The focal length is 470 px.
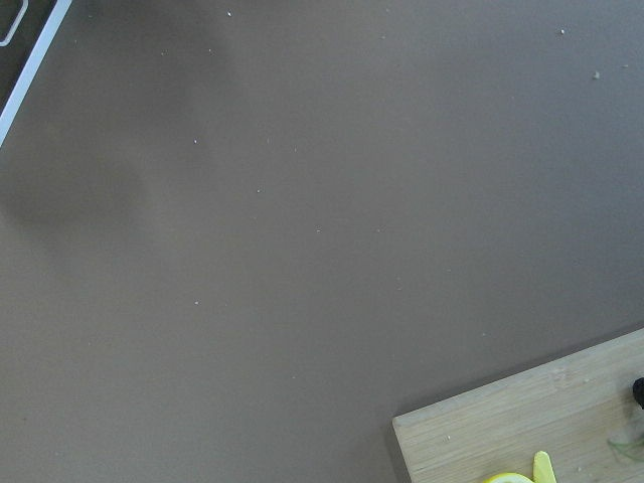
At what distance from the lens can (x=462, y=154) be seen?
39.8cm

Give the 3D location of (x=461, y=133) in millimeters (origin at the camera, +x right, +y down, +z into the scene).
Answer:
(118, -94, 399)

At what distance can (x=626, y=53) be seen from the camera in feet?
1.337

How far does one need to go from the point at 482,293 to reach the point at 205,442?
261 mm

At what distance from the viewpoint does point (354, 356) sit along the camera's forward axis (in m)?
0.390

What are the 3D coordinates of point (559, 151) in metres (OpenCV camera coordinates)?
(0.205, -0.080, 0.403)

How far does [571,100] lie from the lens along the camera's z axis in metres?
0.404

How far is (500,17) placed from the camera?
402mm

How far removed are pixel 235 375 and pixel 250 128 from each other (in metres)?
0.205

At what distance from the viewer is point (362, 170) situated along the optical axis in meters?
0.393

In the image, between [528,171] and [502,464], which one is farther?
[528,171]

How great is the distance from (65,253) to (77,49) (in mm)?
167

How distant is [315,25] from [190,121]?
0.432 ft

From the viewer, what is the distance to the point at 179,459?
38.1 cm

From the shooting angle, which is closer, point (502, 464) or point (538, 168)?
point (502, 464)

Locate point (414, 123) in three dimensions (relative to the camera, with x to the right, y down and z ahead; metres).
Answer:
(0.078, -0.102, 0.396)

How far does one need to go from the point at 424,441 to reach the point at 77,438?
27.9cm

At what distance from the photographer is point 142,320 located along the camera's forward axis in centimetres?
38.2

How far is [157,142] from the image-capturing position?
1.262ft

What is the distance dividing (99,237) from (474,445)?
347 mm
